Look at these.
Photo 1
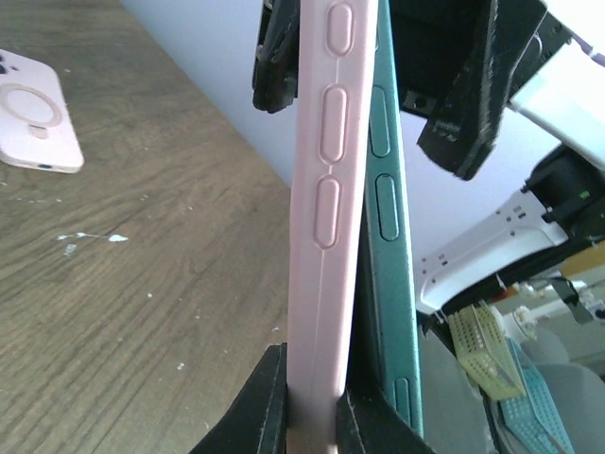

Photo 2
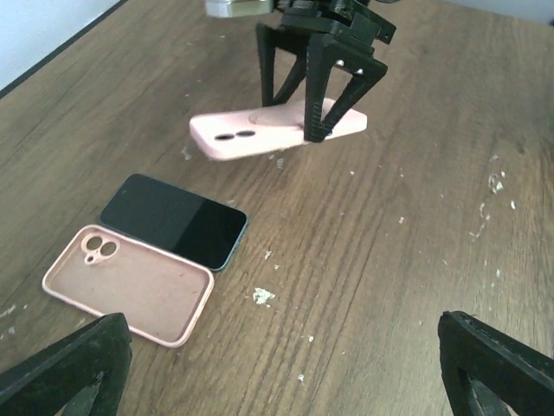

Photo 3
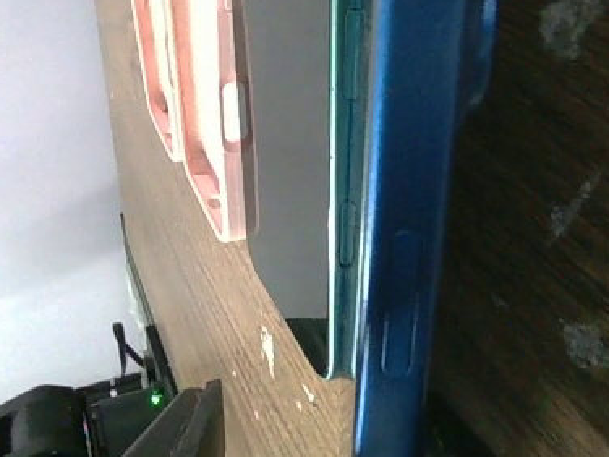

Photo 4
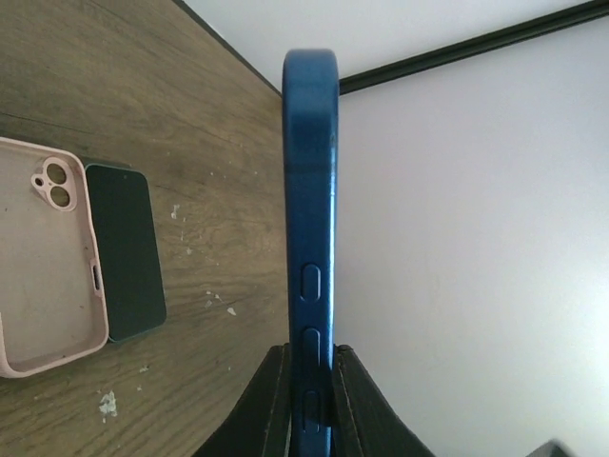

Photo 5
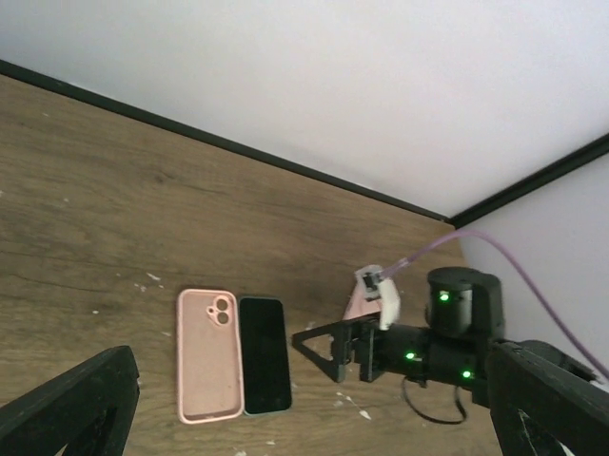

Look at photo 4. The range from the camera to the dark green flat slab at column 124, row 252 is 32.0 centimeters.
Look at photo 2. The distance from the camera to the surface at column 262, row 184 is 38.7 centimeters.
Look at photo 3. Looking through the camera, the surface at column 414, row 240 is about 7.1 centimeters away.
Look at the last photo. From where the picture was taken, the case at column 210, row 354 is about 44.9 centimeters away.
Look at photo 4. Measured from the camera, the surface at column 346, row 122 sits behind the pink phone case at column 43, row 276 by 66.3 centimeters.
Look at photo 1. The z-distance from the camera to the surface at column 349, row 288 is 6.3 centimeters.
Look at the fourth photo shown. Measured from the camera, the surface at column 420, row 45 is 80.3 centimeters away.
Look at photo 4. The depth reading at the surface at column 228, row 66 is 61.1 centimeters.
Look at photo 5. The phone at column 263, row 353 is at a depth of 48.8 centimeters.
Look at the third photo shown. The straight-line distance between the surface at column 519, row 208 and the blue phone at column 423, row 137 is 3.8 centimeters.
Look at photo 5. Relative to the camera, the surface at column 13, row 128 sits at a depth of 43.4 centimeters.
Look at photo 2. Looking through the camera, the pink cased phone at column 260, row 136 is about 26.6 centimeters away.
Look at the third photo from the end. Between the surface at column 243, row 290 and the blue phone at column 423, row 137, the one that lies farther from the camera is the surface at column 243, row 290.
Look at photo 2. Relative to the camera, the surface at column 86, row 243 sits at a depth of 34.5 centimeters.
